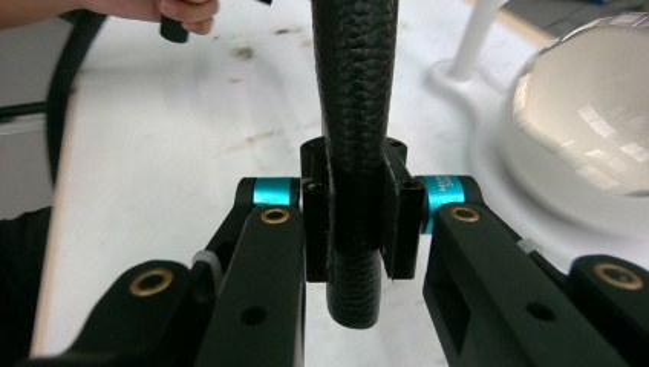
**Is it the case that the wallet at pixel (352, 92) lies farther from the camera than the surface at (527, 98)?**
no

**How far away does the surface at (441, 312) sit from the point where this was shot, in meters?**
Looks like 0.075 meters.

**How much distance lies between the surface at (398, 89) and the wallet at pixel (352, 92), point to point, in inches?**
About 10.6 inches apart.

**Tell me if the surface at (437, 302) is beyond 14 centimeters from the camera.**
no

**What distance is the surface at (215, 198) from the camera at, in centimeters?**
24.1 centimeters or so.

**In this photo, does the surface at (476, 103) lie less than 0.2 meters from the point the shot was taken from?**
no

